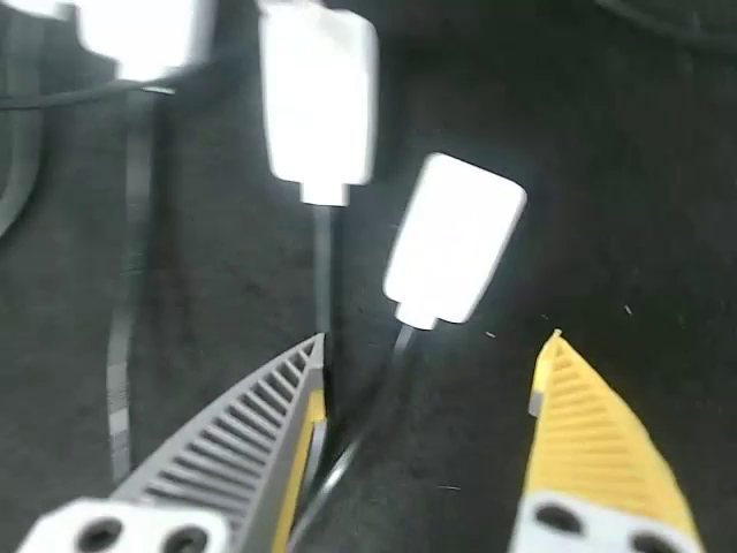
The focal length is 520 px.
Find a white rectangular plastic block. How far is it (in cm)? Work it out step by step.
Position in the image: (451, 254)
Edge pixels: (418, 328), (480, 169)
Size in pixels = √((480 - 418)² + (328 - 169)²) = 171 px
Real size ≈ 5.6 cm
Distance from the camera = focal length · real size / size in pixels = 520 · 5.6 / 171 = 17.0 cm
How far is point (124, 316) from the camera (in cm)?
19.4
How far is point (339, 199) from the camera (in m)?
0.171
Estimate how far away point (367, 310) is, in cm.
18.9
